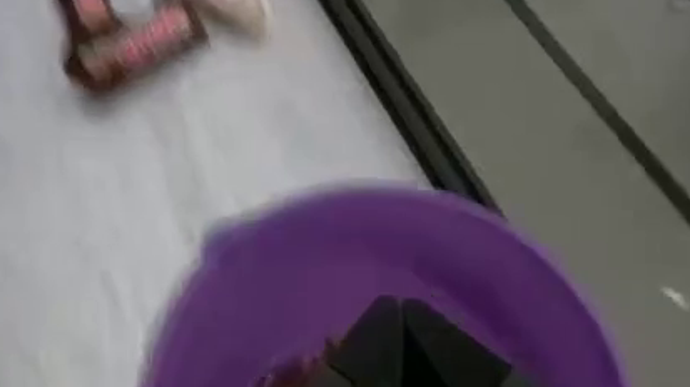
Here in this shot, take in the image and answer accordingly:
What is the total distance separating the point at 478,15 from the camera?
180.2cm

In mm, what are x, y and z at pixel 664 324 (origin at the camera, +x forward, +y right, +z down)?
(1267, 767, 315)

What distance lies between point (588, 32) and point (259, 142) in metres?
1.807

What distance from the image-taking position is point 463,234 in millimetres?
199

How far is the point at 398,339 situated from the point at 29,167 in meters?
0.296

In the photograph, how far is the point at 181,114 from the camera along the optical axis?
0.346 metres

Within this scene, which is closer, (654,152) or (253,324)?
(253,324)

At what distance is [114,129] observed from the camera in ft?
1.091

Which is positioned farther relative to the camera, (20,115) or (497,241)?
(20,115)

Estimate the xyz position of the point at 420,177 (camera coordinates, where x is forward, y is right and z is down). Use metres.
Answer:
(0.345, 0.048, -0.010)

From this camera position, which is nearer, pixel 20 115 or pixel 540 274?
pixel 540 274

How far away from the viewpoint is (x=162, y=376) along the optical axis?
150mm

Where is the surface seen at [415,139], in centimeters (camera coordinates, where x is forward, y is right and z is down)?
(35.6, 4.6, -3.5)

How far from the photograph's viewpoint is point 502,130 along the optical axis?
153.7 cm

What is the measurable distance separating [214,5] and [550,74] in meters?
1.521

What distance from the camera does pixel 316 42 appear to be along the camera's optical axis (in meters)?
0.398

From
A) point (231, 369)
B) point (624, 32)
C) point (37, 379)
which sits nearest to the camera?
point (231, 369)

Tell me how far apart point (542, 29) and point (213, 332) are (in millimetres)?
1866

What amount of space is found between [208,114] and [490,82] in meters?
1.418

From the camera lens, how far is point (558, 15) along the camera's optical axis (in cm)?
186.2

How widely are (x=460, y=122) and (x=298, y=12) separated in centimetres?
117.6

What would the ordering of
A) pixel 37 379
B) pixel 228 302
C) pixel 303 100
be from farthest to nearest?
pixel 303 100, pixel 37 379, pixel 228 302

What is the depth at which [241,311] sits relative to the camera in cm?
19.6
